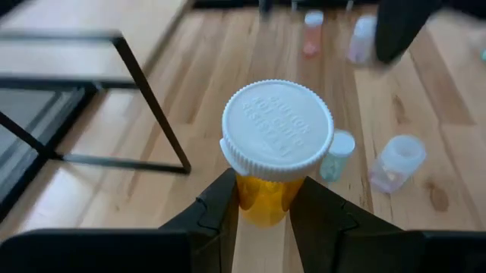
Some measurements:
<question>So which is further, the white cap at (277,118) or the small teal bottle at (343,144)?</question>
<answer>the small teal bottle</answer>
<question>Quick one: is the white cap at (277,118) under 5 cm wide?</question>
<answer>yep</answer>
